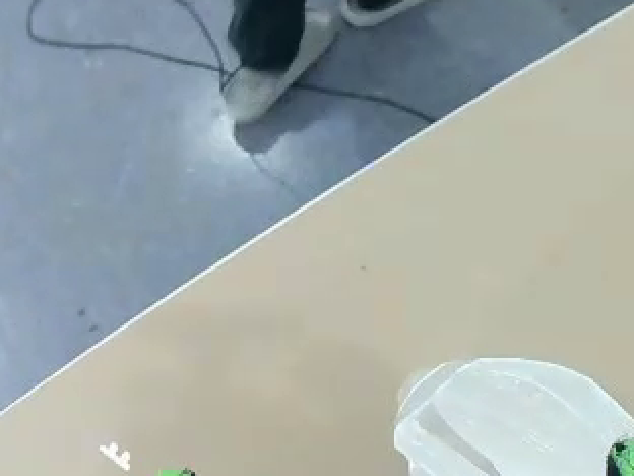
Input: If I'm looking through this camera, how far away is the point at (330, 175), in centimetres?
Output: 130.8
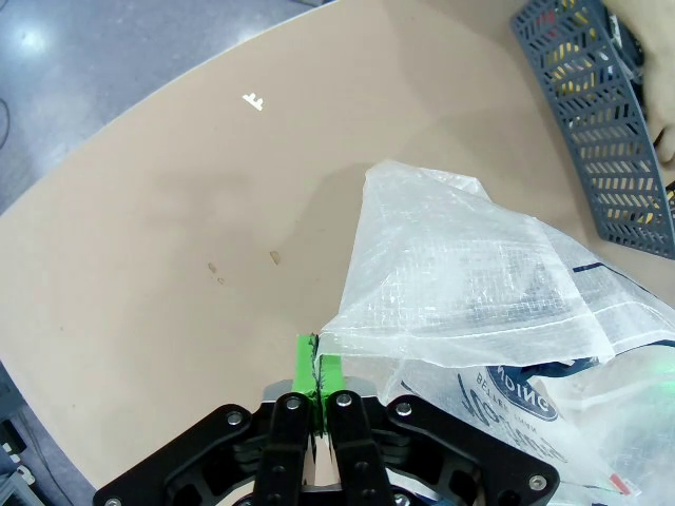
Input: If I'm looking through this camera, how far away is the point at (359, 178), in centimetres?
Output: 33.0
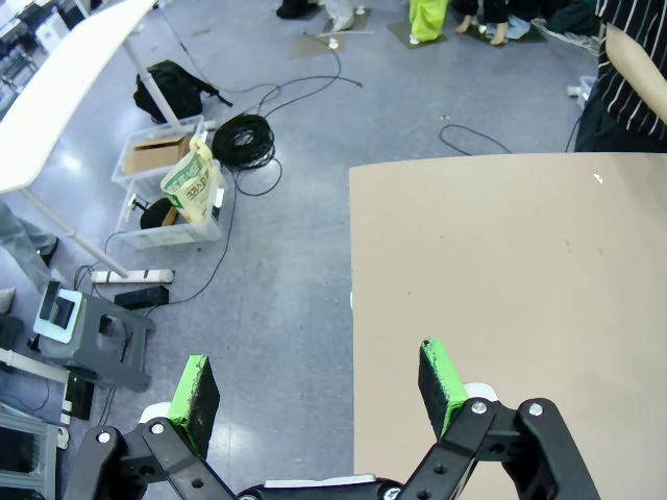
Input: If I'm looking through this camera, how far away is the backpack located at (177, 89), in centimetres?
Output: 191.6
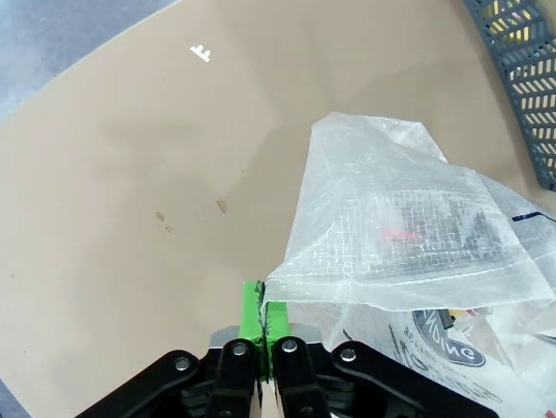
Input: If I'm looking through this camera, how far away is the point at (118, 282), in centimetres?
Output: 34.0
